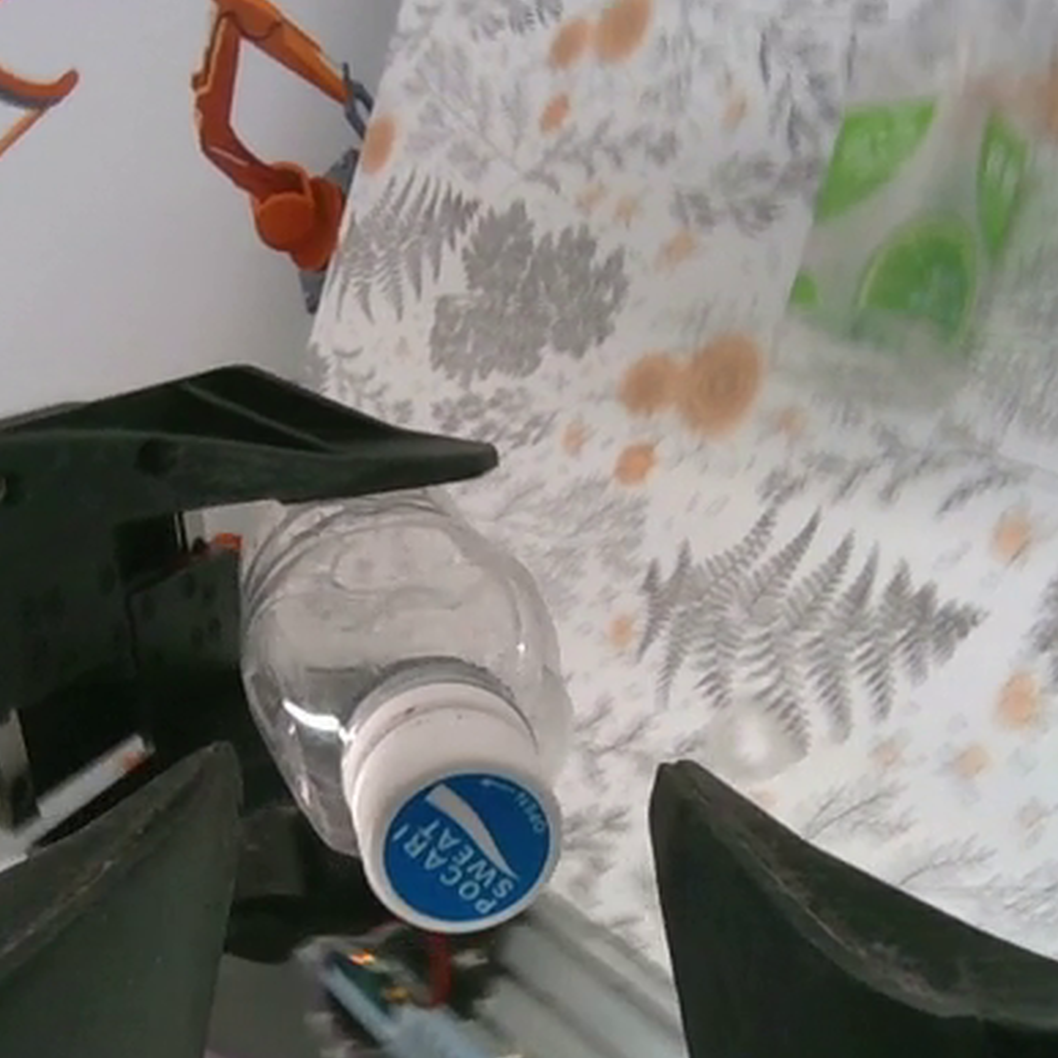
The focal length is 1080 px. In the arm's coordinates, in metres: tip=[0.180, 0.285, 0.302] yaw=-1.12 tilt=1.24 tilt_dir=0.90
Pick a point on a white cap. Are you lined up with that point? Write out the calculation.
White cap: pixel (457, 840)
Spot straight below the gripper: (443, 776)
Gap right in the picture ~ -0.002 m
Gap up in the picture ~ -0.008 m
Picture right, in the arm's axes = (cos(yaw), sin(yaw)) = (cos(-1.12), sin(-1.12)) = (0.436, -0.900)
Picture up, in the arm's axes = (-sin(yaw), cos(yaw)) = (0.900, 0.436)
Move = gap right * picture right + gap up * picture up = -0.002 * (0.436, -0.900) + (-0.008) * (0.900, 0.436) = (-0.008, -0.002) m
Goal = tip + move = (0.180, 0.285) + (-0.008, -0.002) = (0.172, 0.283) m
Length of the move = sqrt((-0.008)**2 + (-0.002)**2) = 0.008 m
Lined up (within 0.02 m)? 0.008 < 0.02, so yes
